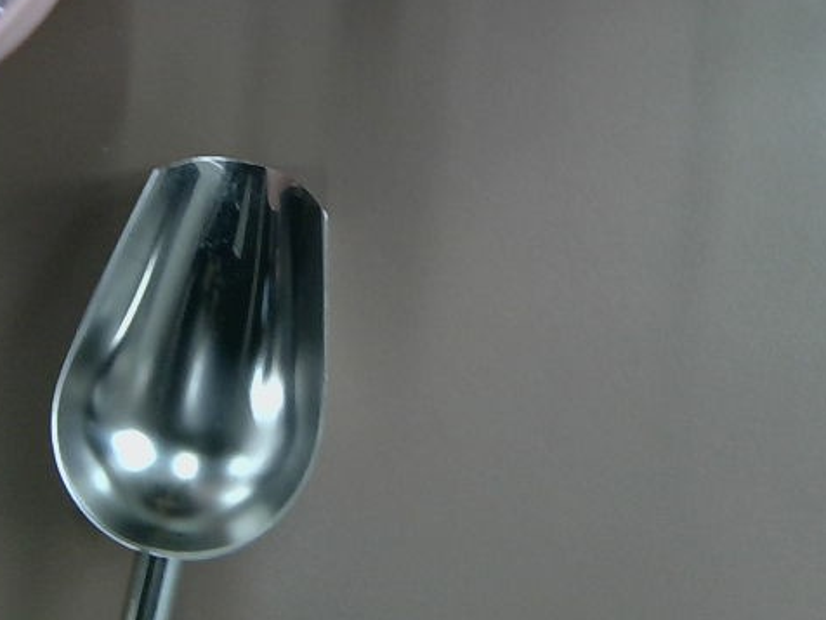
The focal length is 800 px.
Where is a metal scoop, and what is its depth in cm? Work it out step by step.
Position in the image: (191, 386)
Edges: (133, 549), (283, 174)
Size in the image = √((283 - 133)² + (549 - 174)²) = 404 px
Real size ≈ 15.1 cm
Depth = focal length × real size / size in the image = 800 × 15.1 / 404 = 29.9 cm
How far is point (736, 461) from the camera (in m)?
0.350
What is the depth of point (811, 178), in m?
0.349
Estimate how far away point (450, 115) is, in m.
0.340
